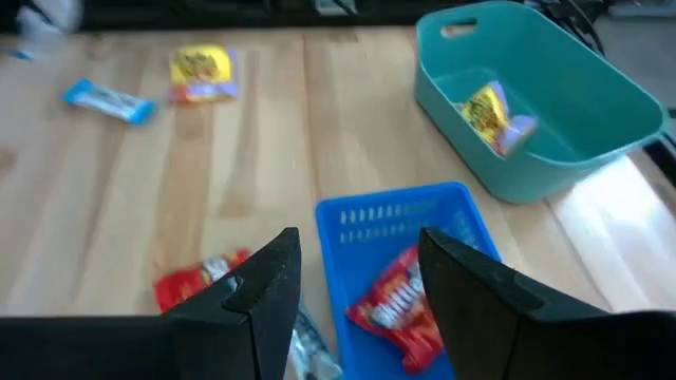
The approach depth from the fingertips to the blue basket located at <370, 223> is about 6 in.
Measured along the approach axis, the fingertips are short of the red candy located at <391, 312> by 4 in.
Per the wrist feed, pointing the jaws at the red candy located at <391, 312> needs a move down.
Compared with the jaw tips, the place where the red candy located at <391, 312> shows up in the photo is lower.
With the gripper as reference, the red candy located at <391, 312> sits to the right.
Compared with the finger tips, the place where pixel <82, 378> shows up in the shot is lower.
